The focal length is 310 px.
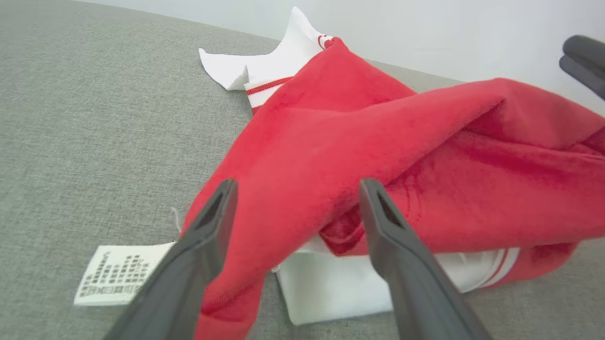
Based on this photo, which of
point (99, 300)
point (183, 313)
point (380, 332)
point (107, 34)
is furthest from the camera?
point (107, 34)

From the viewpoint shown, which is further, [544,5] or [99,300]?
[544,5]

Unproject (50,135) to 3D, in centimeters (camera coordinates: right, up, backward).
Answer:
(-14.4, 2.0, -16.4)

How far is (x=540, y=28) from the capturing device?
0.540 meters

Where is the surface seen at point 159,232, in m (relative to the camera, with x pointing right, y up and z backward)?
(-0.069, -0.030, -0.141)

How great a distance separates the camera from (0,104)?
0.565ft

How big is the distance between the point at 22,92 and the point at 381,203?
0.232 m

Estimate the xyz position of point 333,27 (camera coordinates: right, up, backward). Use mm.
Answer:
(52, 242, -518)

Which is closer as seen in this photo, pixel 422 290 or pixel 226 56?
pixel 422 290

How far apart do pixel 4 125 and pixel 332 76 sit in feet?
0.662

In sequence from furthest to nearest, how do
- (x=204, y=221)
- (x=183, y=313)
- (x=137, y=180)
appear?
(x=137, y=180)
(x=204, y=221)
(x=183, y=313)

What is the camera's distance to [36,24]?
0.255 m

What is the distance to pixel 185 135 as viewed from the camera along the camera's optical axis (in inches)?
7.46

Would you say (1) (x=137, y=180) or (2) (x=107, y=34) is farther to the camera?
(2) (x=107, y=34)

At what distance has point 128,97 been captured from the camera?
8.03 inches

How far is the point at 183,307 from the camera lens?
0.213 feet

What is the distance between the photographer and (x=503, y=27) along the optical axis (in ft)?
1.758

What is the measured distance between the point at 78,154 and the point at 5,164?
0.110ft

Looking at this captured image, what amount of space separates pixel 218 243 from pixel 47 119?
6.50 inches

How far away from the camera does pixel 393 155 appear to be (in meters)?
0.132

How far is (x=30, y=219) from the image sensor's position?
130 millimetres

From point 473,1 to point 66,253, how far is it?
0.631m

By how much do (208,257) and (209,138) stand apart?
12.6 centimetres
